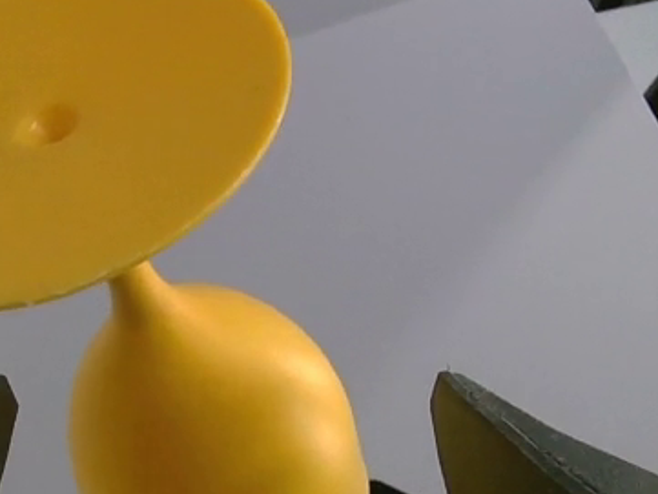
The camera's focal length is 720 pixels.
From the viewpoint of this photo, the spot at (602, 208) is 799mm away.
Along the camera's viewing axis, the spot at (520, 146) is 826mm out.
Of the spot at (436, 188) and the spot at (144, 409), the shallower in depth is the spot at (144, 409).
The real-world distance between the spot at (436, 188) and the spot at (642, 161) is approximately 220mm.
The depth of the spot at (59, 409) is 768mm.
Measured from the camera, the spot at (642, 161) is 814mm away.
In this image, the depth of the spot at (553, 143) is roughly 825mm.
